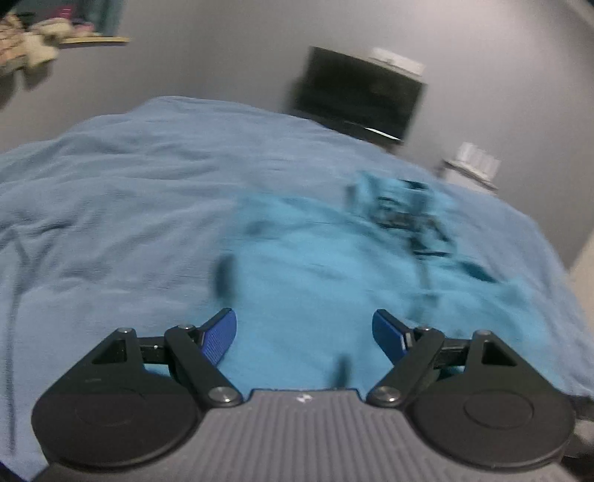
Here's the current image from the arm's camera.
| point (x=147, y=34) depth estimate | 1387 millimetres |
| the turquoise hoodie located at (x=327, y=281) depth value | 325 millimetres |
